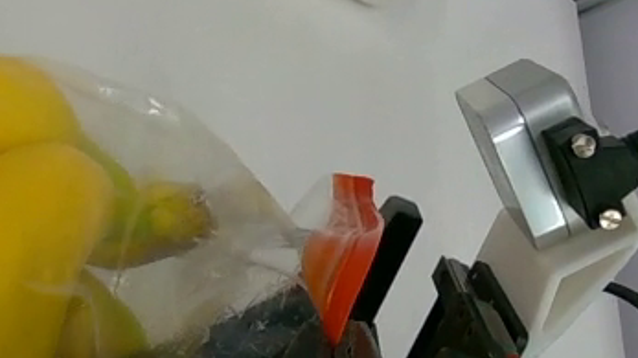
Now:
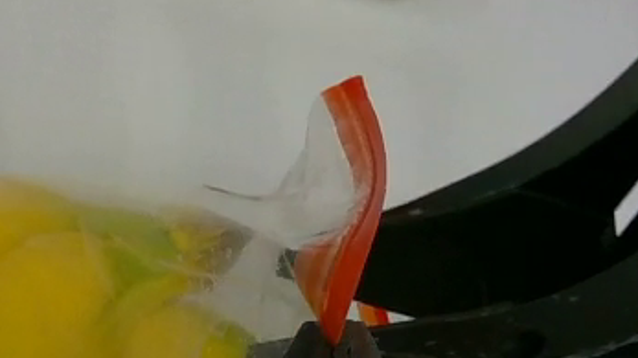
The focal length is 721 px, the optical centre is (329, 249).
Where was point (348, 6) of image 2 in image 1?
[327, 4]
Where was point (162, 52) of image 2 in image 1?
[150, 13]
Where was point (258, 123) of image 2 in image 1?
[235, 106]
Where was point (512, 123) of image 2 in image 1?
[457, 148]
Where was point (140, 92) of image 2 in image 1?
[124, 51]
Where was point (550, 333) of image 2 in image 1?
moved
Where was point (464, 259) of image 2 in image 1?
moved
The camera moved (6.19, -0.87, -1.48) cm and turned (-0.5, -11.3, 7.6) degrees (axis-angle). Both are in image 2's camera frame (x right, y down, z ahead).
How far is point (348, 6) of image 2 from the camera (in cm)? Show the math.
In image 1: (327, 4)
Lens distortion: small
Without the rotation = (327, 4) rotated by (0.5, 11.3, -7.6) degrees = (437, -14)
Parallax in x = 437 − 348 = 89 px
Pixels from centre = 437 − 329 = 108 px
Depth = (focal length × move right − pixels from centre × move ahead) / parallax = (721 × 6.19 − 108 × (-1.48)) / 89 = (4462.99 − (-159.84)) / 89 = 4622.83 / 89 = 51.9 cm
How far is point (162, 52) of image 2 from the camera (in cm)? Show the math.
In image 1: (150, 13)
Lens distortion: small
Without the rotation = (150, 13) rotated by (0.5, 11.3, -7.6) degrees = (266, 30)
Parallax in x = 266 − 162 = 104 px
Pixels from centre = 266 − 329 = -63 px
Depth = (focal length × move right − pixels from centre × move ahead) / parallax = (721 × 6.19 − (-63) × (-1.48)) / 104 = (4462.99 − 93.24) / 104 = 4369.75 / 104 = 42.0 cm
